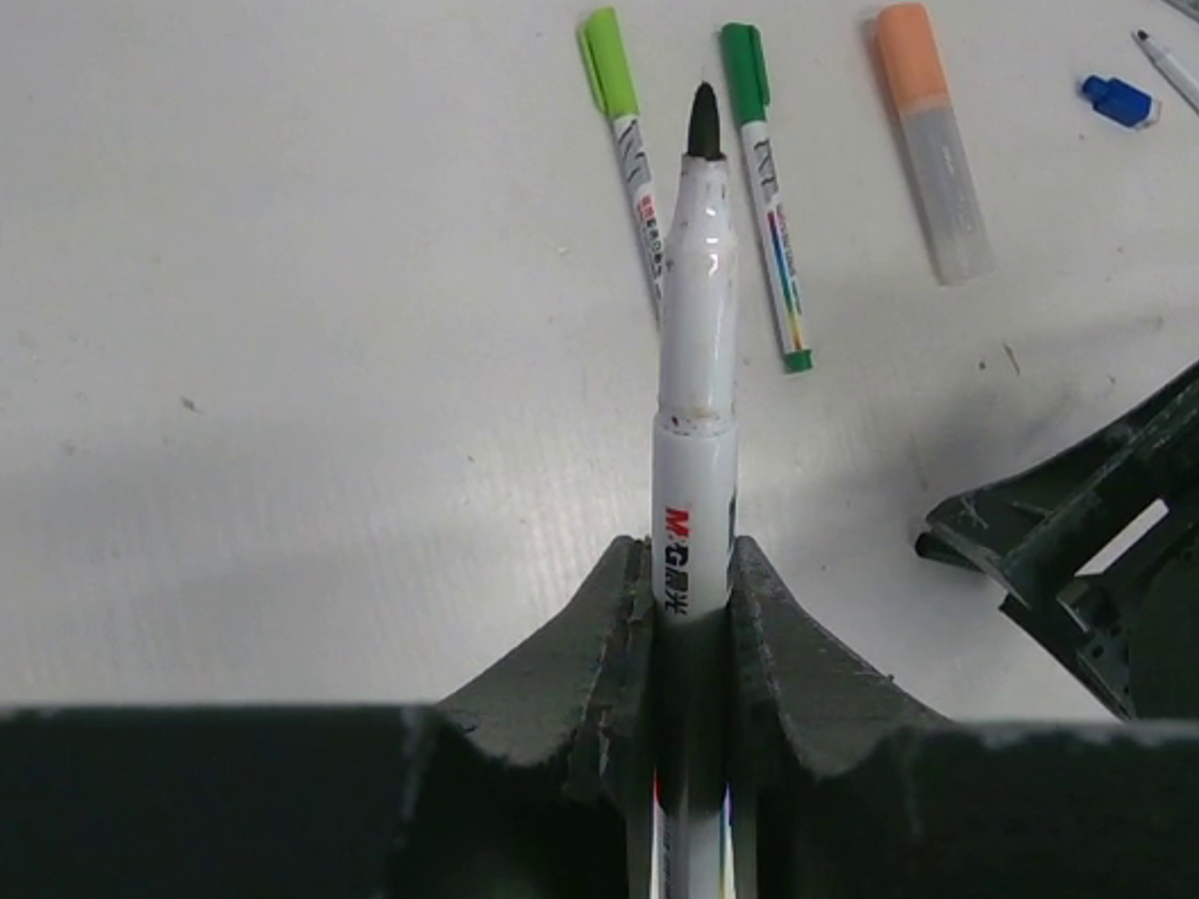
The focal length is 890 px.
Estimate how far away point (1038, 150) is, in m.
0.406
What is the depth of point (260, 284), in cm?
29.2
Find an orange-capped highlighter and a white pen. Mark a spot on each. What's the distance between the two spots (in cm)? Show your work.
Orange-capped highlighter: at (902, 28), depth ≈ 36.7 cm
White pen: at (1159, 53), depth ≈ 43.0 cm
Gap in the image plane ≈ 14.2 cm
Depth gap = 43.0 − 36.7 = 6.3 cm
Straight-line distance = √(gap in the image plane² + depth gap²) = √(14.2² + 6.3²) = 15.5 cm
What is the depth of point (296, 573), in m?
0.288
